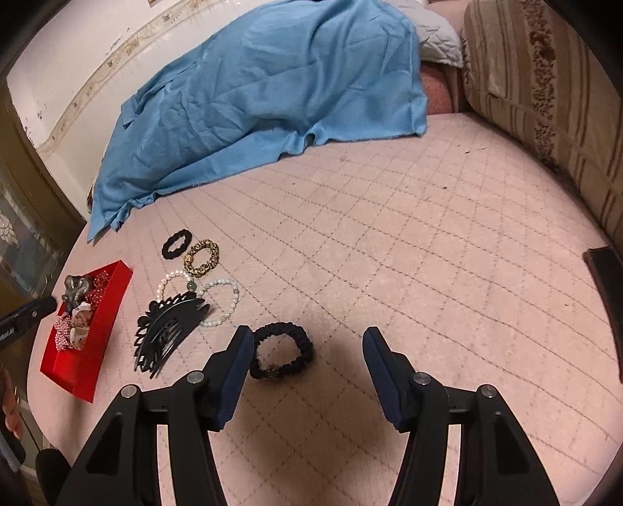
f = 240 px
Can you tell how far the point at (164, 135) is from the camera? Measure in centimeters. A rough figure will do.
About 41 centimeters.

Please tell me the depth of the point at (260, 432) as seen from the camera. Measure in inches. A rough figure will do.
About 6 inches.

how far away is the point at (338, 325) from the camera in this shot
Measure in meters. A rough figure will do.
About 0.19 meters.

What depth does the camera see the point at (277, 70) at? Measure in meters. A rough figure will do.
About 0.33 meters.

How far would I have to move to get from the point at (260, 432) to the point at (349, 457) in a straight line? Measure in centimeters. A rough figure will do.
About 7 centimeters.

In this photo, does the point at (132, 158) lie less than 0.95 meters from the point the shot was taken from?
Yes.

